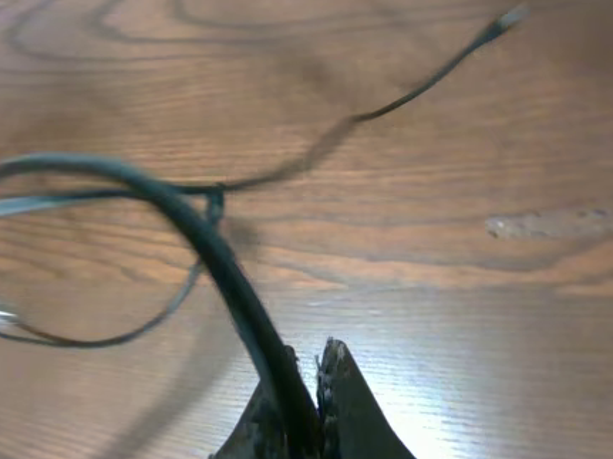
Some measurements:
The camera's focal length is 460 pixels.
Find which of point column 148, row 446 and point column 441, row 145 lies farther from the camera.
Point column 148, row 446
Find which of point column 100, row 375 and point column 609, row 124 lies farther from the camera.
Point column 100, row 375
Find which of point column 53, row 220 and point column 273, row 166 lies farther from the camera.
Point column 53, row 220
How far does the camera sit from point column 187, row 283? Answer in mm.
393 millimeters
